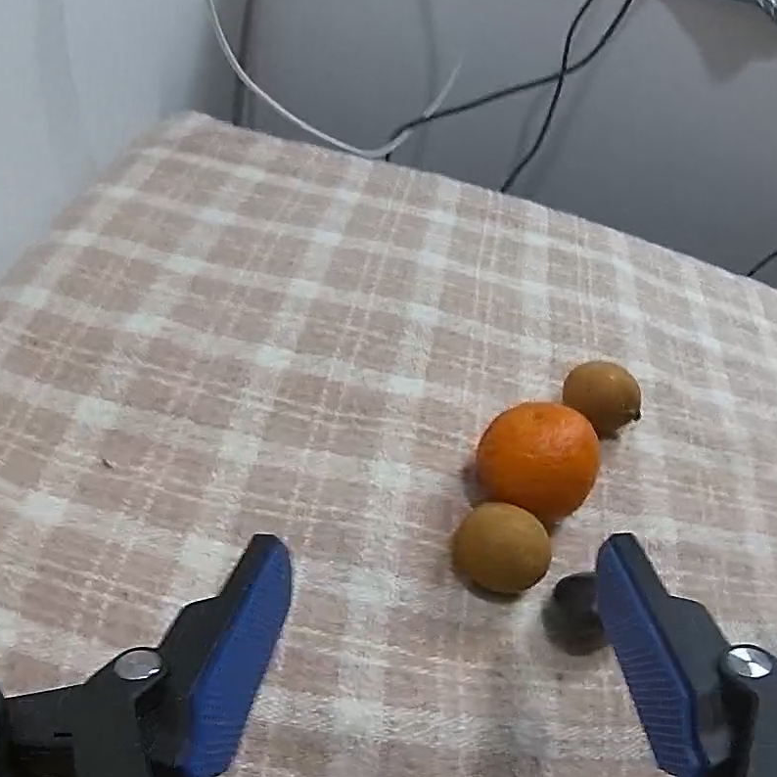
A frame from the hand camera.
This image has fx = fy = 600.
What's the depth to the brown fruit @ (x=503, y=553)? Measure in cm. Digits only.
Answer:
16.0
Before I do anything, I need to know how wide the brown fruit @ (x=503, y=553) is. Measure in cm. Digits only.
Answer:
2.8
